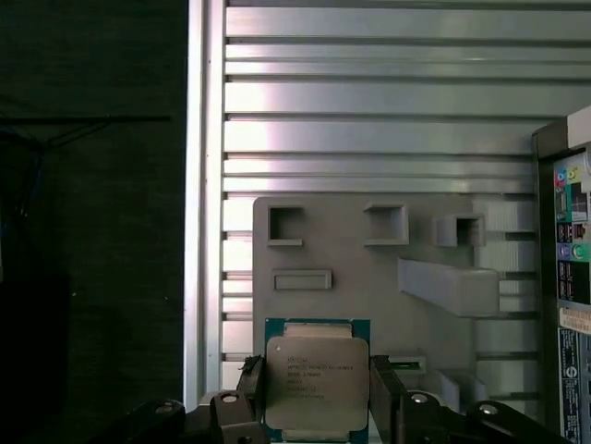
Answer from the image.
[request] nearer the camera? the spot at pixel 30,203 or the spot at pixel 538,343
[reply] spot at pixel 538,343
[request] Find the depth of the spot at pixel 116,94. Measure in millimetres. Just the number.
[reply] 1210
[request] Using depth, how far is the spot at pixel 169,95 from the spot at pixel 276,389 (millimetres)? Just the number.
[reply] 1238
